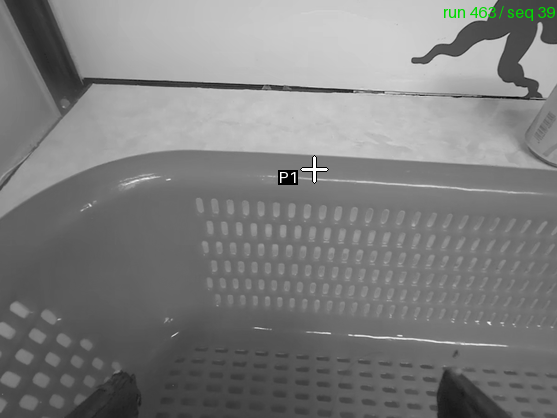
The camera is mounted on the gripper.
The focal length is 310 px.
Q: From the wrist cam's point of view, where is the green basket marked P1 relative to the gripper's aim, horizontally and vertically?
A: right: 1.6 cm, up: 4.0 cm
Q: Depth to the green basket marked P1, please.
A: about 14.2 cm
